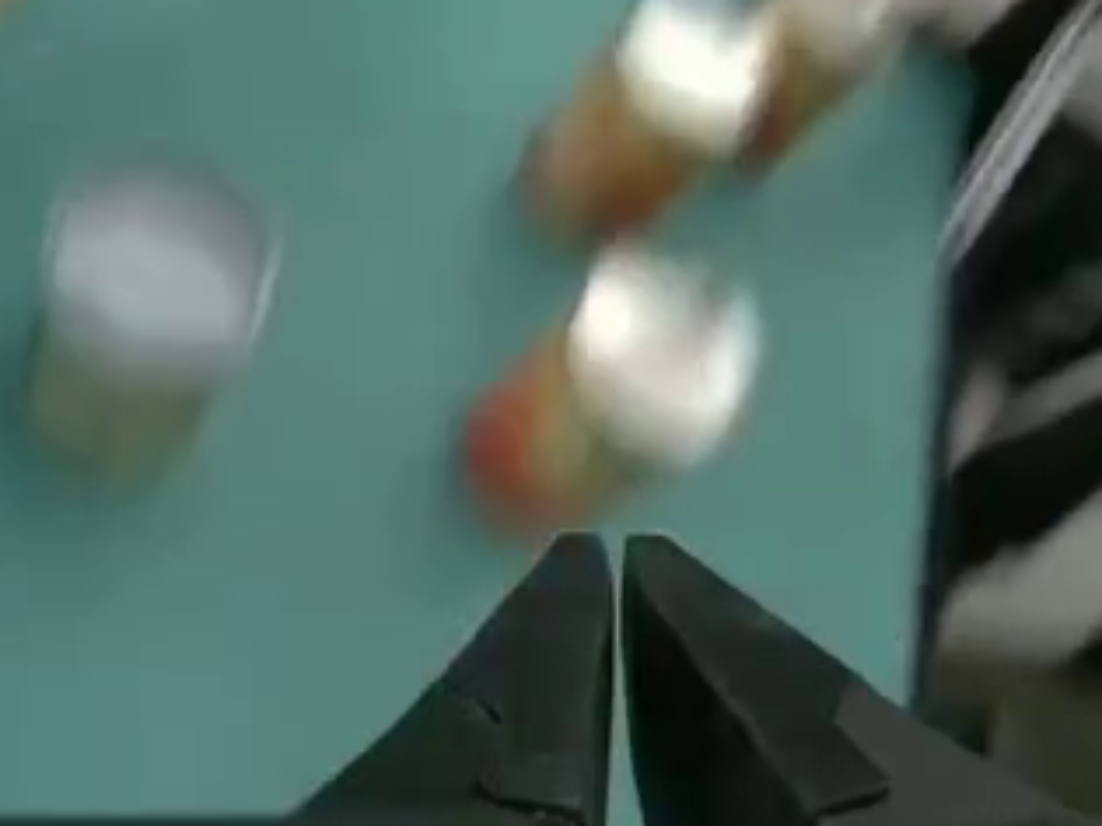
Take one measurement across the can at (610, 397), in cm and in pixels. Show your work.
Physical size ≈ 6.2 cm
Edge pixels: (543, 341), (691, 464)
Size in the image = sqrt((691 - 543)^2 + (464 - 341)^2) = 192 px
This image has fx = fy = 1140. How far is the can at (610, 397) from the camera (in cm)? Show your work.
Depth = focal length * physical size / size in the image = 1140 * 6.2 / 192 = 36.8 cm
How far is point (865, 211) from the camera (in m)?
0.604
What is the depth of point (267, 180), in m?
0.445
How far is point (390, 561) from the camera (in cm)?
40.0
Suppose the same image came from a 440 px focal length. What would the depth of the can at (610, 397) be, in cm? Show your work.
Depth = focal length * physical size / size in the image = 440 * 6.2 / 192 = 14.2 cm
